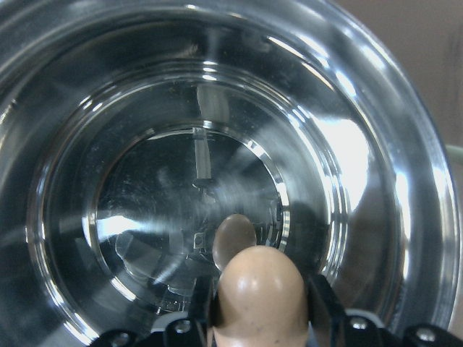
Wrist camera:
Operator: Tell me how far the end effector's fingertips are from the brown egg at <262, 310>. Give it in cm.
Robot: 2.8 centimeters.
